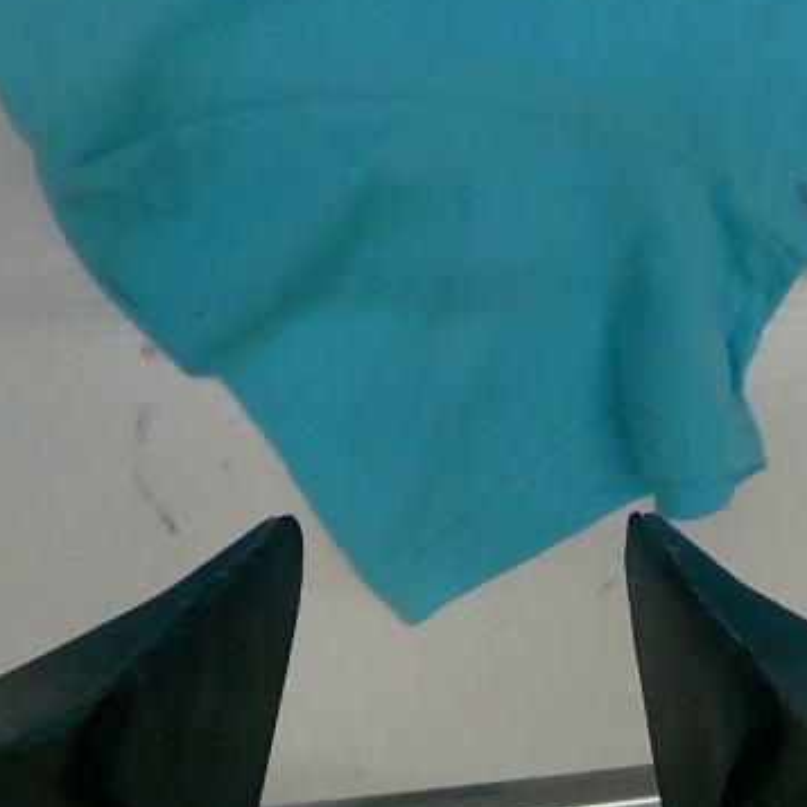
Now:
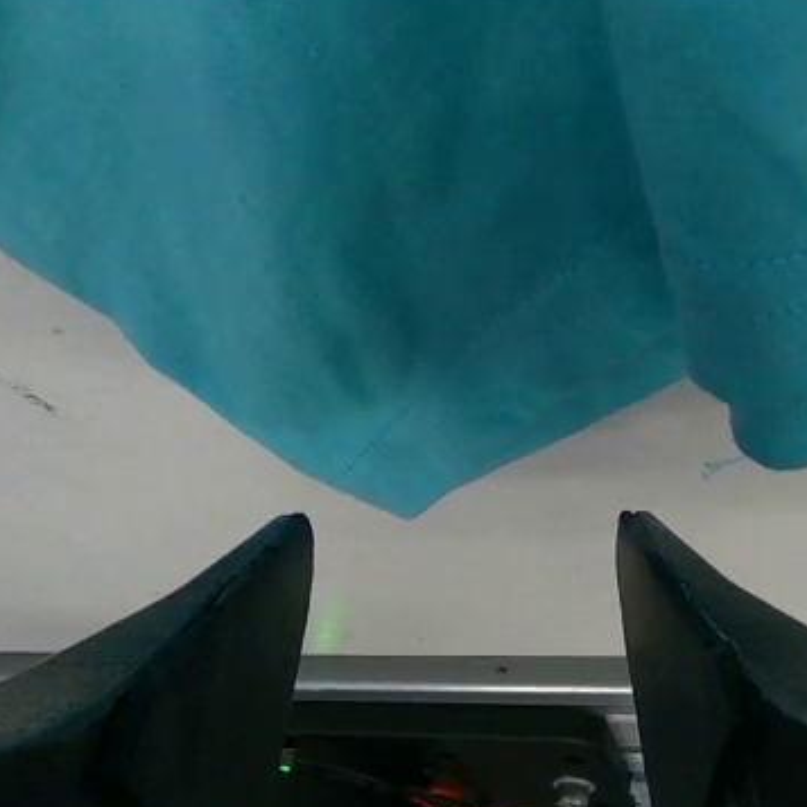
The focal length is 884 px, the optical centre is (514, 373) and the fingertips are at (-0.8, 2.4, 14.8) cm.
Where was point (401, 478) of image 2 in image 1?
[424, 585]
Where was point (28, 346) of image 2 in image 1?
[192, 475]
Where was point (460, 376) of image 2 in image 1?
[489, 506]
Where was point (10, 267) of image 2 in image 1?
[227, 413]
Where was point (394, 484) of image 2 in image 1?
[419, 591]
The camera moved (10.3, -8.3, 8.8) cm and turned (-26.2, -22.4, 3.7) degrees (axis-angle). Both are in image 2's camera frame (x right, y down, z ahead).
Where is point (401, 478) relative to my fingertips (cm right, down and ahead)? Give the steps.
In image 1: (424, 585)
Lens distortion: small
Without the rotation = (424, 585) rotated by (26.2, 22.4, -3.7) degrees = (784, 162)
Parallax in x = 784 - 401 = 383 px
Pixels from centre = 784 - 514 = 270 px
Depth = (focal length · move right - pixels from centre · move ahead) / parallax = (884 · 10.3 - 270 · 8.8) / 383 = (9105.2 - 2376) / 383 = 6729.2 / 383 = 17.6 cm
Right of the camera = (x - centre x) · depth / focal length = (401 - 514) · 17.6 / 884 = -2.2 cm
Down from the camera = (y - centre y) · depth / focal length = (478 - 373) · 17.6 / 884 = 2.1 cm
Offset = (right, down, depth) - fingertips = (-2.2, 2.1, 17.6) - (-0.8, 2.4, 14.8) = (-1.4, -0.3, 2.8) cm
Between the fingers? no
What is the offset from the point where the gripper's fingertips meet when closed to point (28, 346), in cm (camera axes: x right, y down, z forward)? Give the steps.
In image 1: (192, 475)
Lens distortion: small
Without the rotation = (192, 475) rotated by (26.2, 22.4, -3.7) degrees = (543, 69)
Parallax in x = 543 - 28 = 515 px
Pixels from centre = 543 - 514 = 29 px
Depth = (focal length · move right - pixels from centre · move ahead) / parallax = (884 · 10.3 - 29 · 8.8) / 515 = (9105.2 - 255.2) / 515 = 8850 / 515 = 17.2 cm
Right of the camera = (x - centre x) · depth / focal length = (28 - 514) · 17.2 / 884 = -9.5 cm
Down from the camera = (y - centre y) · depth / focal length = (346 - 373) · 17.2 / 884 = -0.5 cm
Offset = (right, down, depth) - fingertips = (-9.5, -0.5, 17.2) - (-0.8, 2.4, 14.8) = (-8.7, -2.9, 2.4) cm
Between the fingers? no
